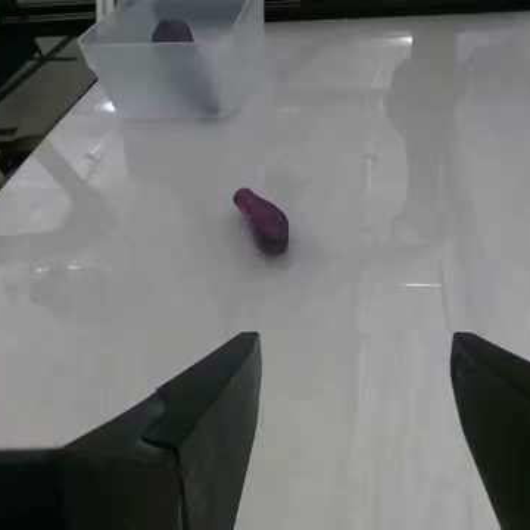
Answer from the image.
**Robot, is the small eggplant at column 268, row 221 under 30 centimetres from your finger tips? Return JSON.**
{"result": true}

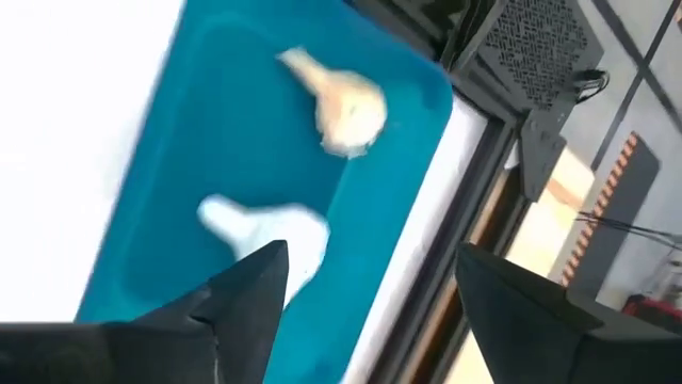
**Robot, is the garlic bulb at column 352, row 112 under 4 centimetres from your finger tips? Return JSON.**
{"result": false}

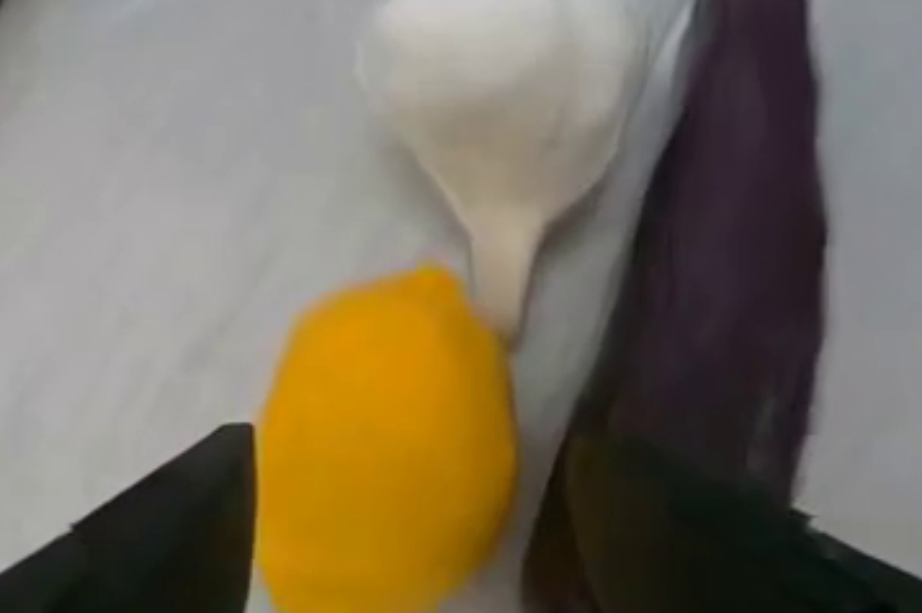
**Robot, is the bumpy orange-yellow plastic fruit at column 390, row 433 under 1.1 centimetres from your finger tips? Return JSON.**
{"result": false}

